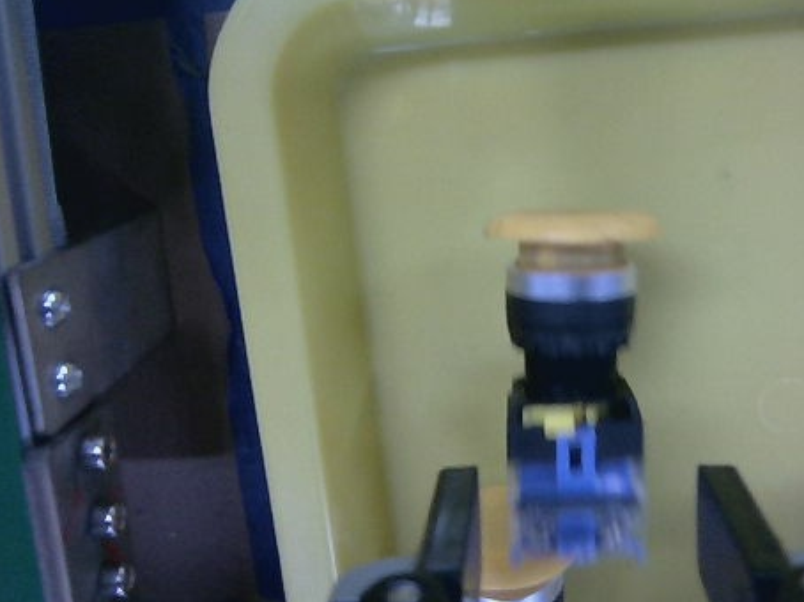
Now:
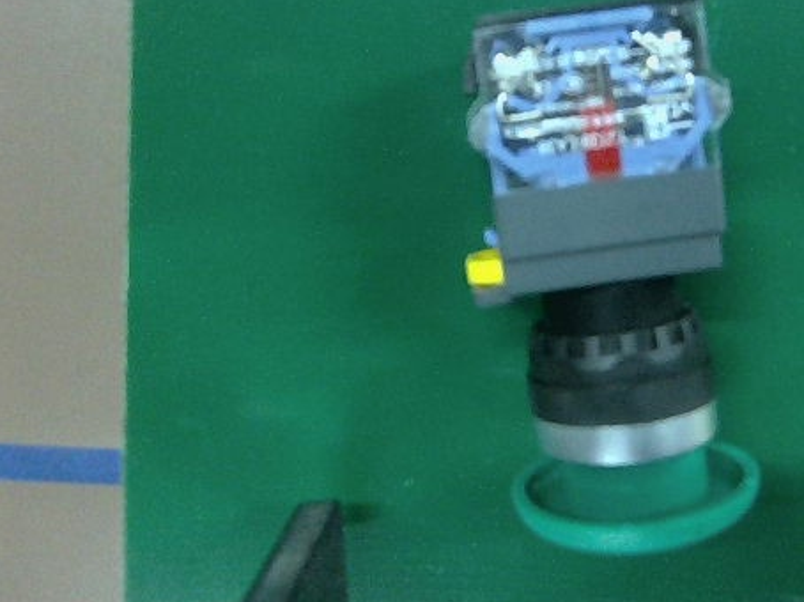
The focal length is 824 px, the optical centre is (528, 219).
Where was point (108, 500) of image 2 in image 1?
out of view
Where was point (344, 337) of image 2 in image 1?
out of view
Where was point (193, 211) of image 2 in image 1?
out of view
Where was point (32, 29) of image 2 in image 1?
out of view
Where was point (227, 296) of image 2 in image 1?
out of view
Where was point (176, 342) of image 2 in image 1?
out of view
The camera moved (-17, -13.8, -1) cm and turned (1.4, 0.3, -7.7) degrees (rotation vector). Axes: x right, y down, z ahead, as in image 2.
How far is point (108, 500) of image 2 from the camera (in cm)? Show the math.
Same point in image 1: out of view, so can't triangulate
Depth by eye ≈ 22.1 cm
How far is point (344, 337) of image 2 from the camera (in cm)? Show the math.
Same point in image 1: out of view, so can't triangulate
Depth by eye ≈ 14.1 cm
